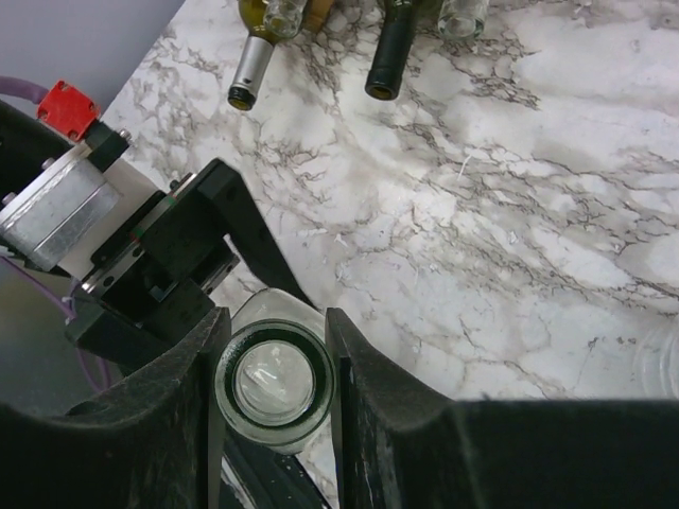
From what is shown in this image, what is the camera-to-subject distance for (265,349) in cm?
12.4

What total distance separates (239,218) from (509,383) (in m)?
0.255

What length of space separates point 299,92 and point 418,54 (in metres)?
0.140

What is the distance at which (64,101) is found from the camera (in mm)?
170

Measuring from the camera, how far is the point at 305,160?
50.9 centimetres

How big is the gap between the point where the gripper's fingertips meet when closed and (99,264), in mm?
119

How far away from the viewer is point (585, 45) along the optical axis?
0.411m

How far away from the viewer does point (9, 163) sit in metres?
0.211

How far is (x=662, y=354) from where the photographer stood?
334mm

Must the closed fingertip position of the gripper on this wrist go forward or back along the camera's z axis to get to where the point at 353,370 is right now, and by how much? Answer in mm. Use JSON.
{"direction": "back", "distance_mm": 55}

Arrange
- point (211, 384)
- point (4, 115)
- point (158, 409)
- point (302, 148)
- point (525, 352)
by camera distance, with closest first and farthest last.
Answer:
point (158, 409), point (211, 384), point (4, 115), point (525, 352), point (302, 148)

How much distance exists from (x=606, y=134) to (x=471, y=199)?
113 millimetres

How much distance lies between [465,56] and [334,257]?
23.2 centimetres

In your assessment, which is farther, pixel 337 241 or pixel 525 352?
pixel 337 241

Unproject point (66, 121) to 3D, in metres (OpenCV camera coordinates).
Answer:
(-0.106, -0.052, 0.170)

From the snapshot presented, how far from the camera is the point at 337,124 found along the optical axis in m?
0.501

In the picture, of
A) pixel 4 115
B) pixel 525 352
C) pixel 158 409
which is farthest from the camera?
pixel 525 352

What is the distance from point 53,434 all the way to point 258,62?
0.468 meters

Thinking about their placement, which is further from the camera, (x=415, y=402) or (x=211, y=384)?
(x=211, y=384)

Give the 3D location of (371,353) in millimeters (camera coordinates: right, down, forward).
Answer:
(7, 22, 102)

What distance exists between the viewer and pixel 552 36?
0.426m

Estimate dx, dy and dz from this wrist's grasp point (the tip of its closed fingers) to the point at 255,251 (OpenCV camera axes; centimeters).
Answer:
(-2.8, -2.1, 10.0)

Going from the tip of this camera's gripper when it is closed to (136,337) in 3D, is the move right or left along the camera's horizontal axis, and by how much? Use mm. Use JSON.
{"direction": "left", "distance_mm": 81}

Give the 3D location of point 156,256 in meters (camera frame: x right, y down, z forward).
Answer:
(-0.092, 0.001, 0.225)

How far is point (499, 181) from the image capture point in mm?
412

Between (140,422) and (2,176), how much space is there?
8.39 inches

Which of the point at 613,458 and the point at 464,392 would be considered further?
the point at 464,392
